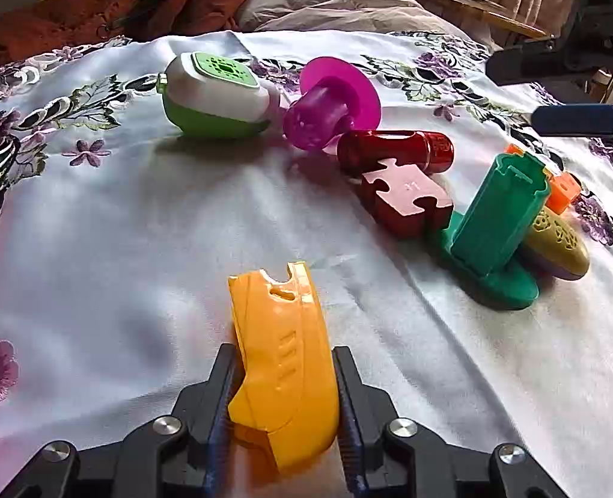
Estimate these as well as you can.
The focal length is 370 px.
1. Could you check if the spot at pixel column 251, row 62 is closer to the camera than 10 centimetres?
No.
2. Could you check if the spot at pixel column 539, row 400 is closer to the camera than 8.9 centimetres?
No.
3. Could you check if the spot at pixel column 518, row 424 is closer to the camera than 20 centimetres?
Yes.
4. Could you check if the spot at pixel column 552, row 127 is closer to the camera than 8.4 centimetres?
No.
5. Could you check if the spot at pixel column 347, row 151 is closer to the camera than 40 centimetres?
Yes.
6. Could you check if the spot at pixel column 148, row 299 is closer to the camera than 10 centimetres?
No.
